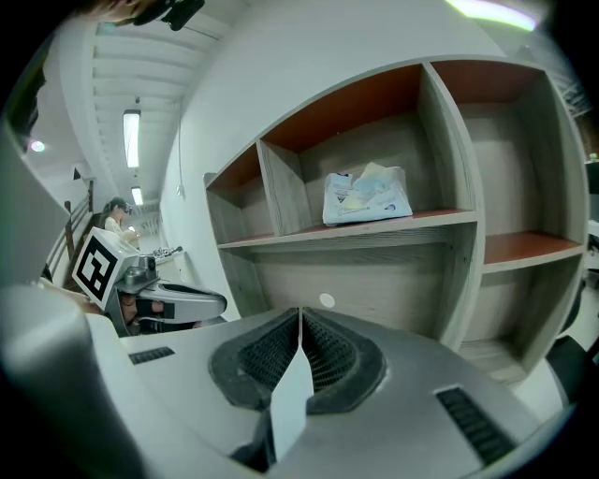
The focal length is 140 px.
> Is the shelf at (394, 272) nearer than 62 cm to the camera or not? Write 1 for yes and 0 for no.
1
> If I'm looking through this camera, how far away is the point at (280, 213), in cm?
Roughly 27.9 cm from the viewpoint.
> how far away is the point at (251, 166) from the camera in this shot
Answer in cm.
36.9 cm.
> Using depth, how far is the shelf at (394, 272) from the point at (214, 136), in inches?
My estimate is 37.5 in.
